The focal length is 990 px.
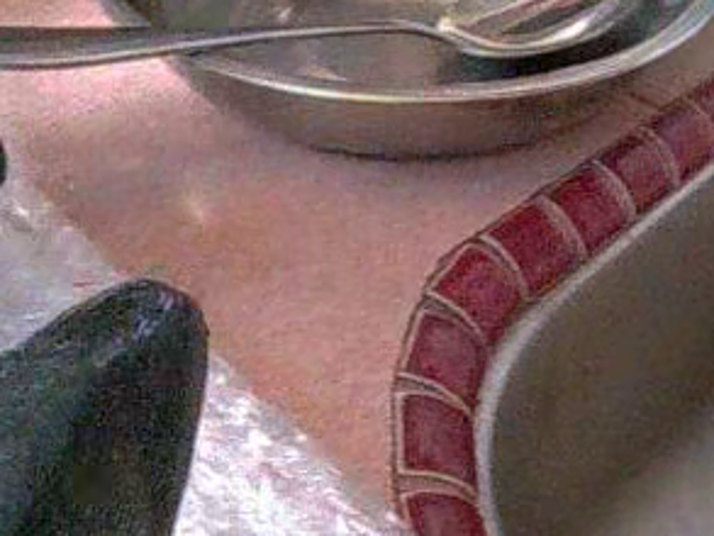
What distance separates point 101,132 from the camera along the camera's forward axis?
0.242 metres

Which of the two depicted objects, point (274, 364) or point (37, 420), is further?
point (274, 364)

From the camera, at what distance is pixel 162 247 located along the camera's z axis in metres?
0.211

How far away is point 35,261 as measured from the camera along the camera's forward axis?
18.6 centimetres

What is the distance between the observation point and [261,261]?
207 mm

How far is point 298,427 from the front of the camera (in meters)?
0.174

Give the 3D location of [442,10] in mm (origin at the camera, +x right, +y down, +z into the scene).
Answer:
(25, -75, 284)

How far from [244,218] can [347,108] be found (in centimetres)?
3.5

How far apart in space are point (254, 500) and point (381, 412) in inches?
1.70

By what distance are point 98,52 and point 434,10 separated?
0.114 m

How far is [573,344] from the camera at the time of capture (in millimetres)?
229

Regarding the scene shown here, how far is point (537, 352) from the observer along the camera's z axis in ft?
0.701

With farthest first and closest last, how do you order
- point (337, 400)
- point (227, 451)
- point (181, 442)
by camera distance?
point (337, 400) > point (227, 451) > point (181, 442)

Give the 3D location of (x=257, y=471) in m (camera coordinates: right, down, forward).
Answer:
(-0.014, 0.029, 0.144)

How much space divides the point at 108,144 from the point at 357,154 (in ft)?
0.193

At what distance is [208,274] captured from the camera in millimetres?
205

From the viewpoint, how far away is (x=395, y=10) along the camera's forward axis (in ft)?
0.934

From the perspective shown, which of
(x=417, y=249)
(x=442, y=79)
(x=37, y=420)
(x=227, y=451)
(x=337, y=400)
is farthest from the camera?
(x=442, y=79)

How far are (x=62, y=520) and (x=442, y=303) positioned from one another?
5.29 inches

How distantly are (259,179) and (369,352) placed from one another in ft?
0.194

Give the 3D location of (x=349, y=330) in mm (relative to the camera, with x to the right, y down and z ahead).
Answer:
(-1, 12, 192)

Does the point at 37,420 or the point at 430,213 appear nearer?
the point at 37,420

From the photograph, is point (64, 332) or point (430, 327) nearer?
point (64, 332)
